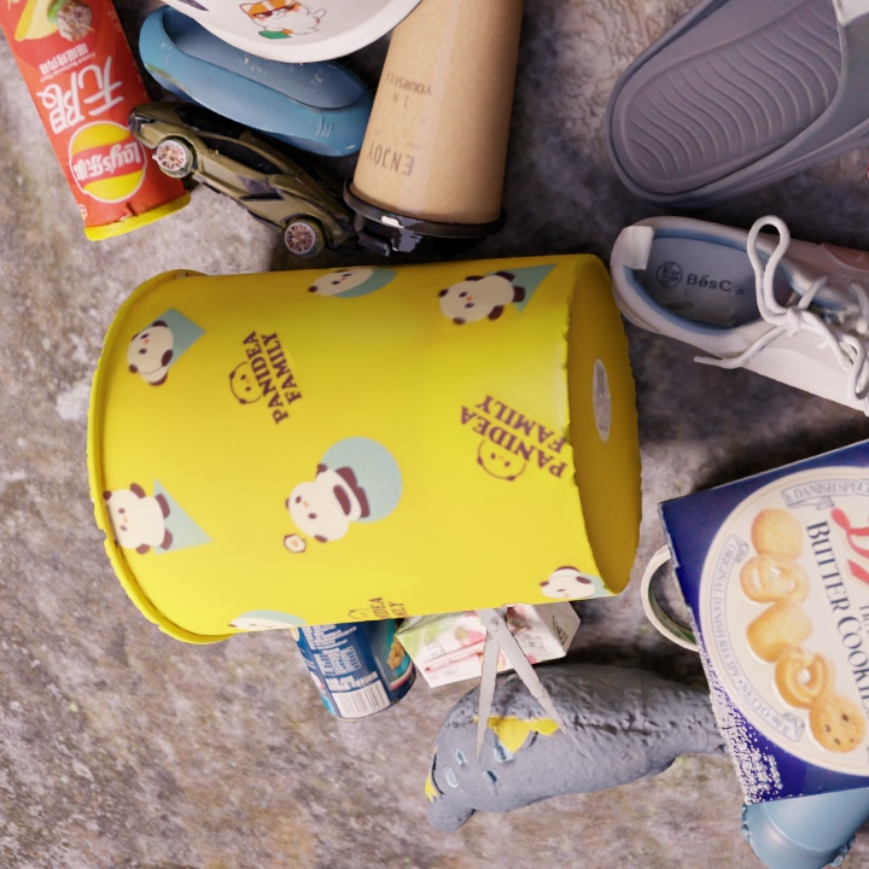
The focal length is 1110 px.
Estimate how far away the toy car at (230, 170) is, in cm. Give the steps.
Edge pixels: (135, 107), (357, 245)
True size ≈ 15.5 cm
Apparent size = sqrt((357 - 135)^2 + (245 - 107)^2) = 261 px
Distance = focal length * true size / apparent size = 1110 * 15.5 / 261 = 65.9 cm
